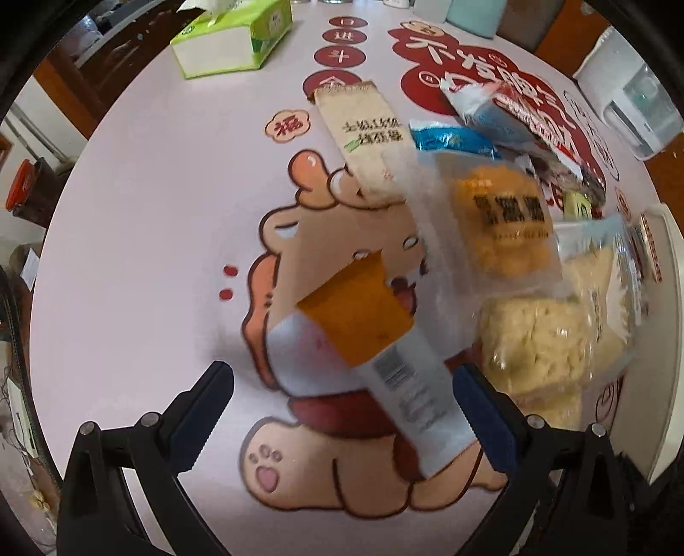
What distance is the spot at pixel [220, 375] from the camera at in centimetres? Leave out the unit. 9.9
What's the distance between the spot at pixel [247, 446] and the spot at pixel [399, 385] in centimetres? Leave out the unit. 9.6
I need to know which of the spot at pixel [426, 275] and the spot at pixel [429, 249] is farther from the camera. spot at pixel [426, 275]
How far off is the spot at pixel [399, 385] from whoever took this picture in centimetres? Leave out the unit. 12.3
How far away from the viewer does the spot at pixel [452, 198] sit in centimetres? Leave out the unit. 12.1
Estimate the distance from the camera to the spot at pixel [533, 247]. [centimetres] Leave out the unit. 12.1
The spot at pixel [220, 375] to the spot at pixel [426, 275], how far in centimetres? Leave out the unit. 12.5
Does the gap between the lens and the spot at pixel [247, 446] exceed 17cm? Nope.
